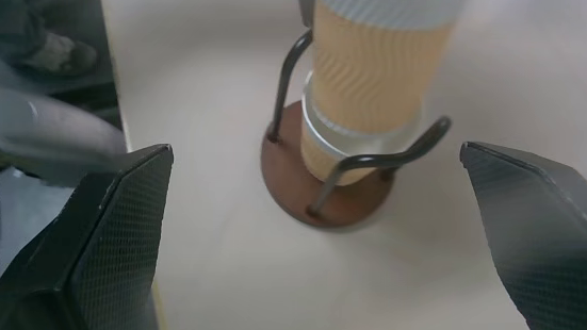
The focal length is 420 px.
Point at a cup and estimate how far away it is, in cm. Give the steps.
Position in the image: (386, 17)
Opposite edges: (315, 24), (452, 28)
Size in pixels = √((452 − 315)² + (28 − 24)²) = 137 px
Physical size ≈ 5.6 cm
Distance from the camera = focal length × physical size / size in pixels = 420 × 5.6 / 137 = 17.2 cm
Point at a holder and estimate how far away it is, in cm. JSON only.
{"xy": [320, 203], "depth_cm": 29.3}
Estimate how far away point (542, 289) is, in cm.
7.3
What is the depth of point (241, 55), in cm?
35.7
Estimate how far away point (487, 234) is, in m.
0.09
